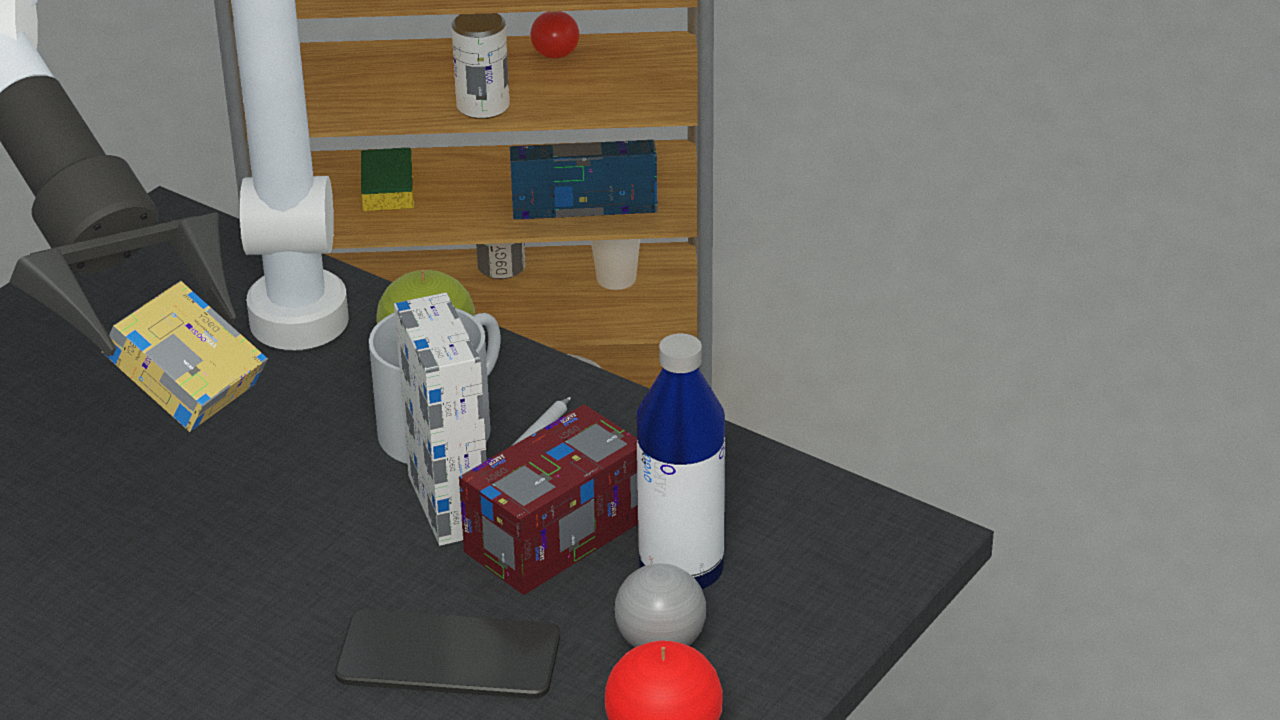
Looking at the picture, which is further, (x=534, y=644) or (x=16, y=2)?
(x=534, y=644)

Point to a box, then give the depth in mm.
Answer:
[550, 499], 1903 mm

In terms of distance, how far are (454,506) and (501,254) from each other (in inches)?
59.67

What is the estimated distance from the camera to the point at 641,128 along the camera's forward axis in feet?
13.537

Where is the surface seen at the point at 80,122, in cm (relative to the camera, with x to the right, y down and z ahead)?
(-35.7, -15.1, 164.1)

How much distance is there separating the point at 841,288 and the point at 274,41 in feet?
6.022

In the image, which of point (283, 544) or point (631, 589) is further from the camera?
point (283, 544)

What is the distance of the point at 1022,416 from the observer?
11.515 ft

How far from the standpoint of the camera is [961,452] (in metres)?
3.448

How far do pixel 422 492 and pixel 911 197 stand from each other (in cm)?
206.9

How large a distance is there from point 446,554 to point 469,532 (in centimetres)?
3.2

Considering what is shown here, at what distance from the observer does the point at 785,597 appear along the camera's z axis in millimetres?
1926

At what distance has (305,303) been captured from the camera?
7.138ft

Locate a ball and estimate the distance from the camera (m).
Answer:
[660,606], 1.835 m

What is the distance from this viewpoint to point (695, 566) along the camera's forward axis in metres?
1.918

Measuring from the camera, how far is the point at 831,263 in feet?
12.506

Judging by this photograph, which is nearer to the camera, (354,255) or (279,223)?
(279,223)

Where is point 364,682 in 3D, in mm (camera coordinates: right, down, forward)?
(-198, 232, 1851)

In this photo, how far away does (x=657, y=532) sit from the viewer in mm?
1903
